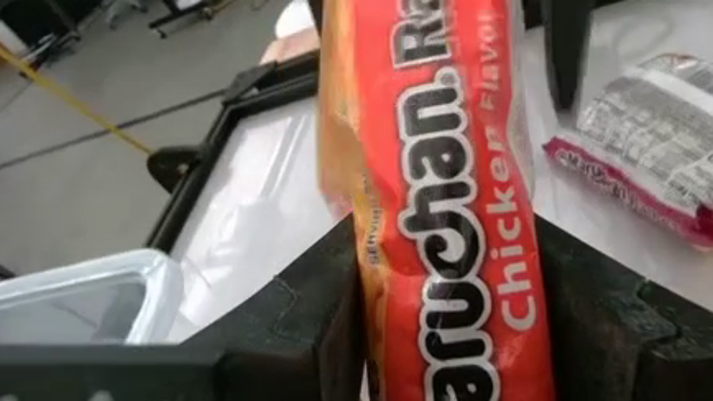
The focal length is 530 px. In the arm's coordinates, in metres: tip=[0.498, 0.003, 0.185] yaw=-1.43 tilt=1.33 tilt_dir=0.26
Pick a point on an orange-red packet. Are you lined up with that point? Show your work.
Orange-red packet: pixel (432, 181)
Going straight down, the gripper lands at: (446, 245)
Error right in the image ≈ 0.009 m, after correcting for the viewing angle (in raw pixels, the point is left of the landing spot)
Error up in the image ≈ -0.017 m, after correcting for the viewing angle (in raw pixels, the point is above the landing spot)
Image right, in the arm's axes = (cos(yaw), sin(yaw)) = (cos(-1.43), sin(-1.43)) = (0.140, -0.990)
Image up, in the arm's axes = (-sin(yaw), cos(yaw)) = (0.990, 0.140)
Move = error right · image right + error up · image up = 0.009 · (0.140, -0.990) + (-0.017) · (0.990, 0.140) = (-0.016, -0.011) m
Goal = tip + move = (0.498, 0.003) + (-0.016, -0.011) = (0.482, -0.008) m
Distance to move = √((-0.016)² + (-0.011)²) = 0.019 m
Lined up (within 0.02 m)? 0.019 < 0.02, so yes
